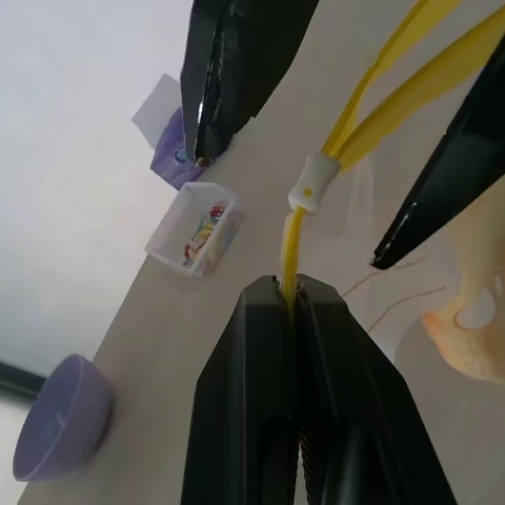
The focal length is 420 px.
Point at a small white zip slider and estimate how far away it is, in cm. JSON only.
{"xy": [320, 170], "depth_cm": 8.1}
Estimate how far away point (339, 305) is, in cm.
7.5
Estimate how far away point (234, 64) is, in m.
0.083
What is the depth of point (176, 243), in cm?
54.1
